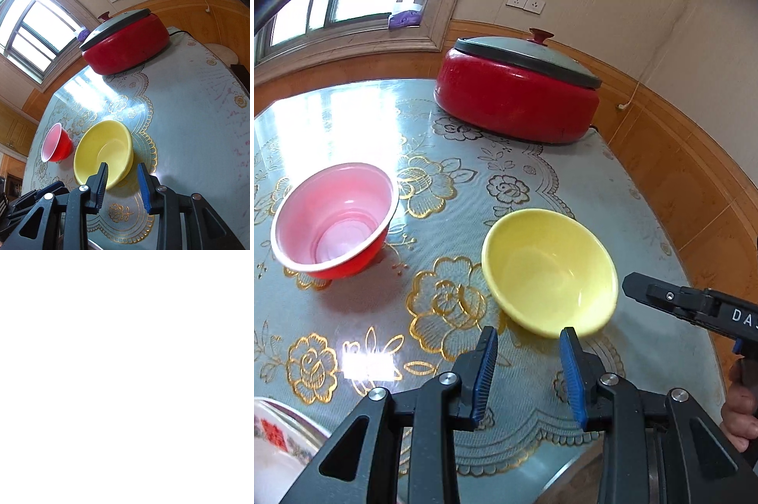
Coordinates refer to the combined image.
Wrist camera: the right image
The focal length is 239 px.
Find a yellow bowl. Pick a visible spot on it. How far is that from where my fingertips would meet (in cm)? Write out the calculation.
Where the fingertips would meet: at (527, 332), depth ≈ 13.1 cm
Yellow bowl: at (551, 271), depth ≈ 23.1 cm
Forward = object depth - fingertip depth = 23.1 - 13.1 = 10.0 cm
Right of the fingertips ≈ 2.3 cm
Down from the fingertips ≈ -3.3 cm
Distance = √(forward² + right² + down²) = √(10.0² + 2.3² + (-3.3)²) = 10.8 cm
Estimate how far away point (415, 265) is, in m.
0.195
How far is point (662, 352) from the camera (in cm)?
23.7
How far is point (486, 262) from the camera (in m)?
0.168
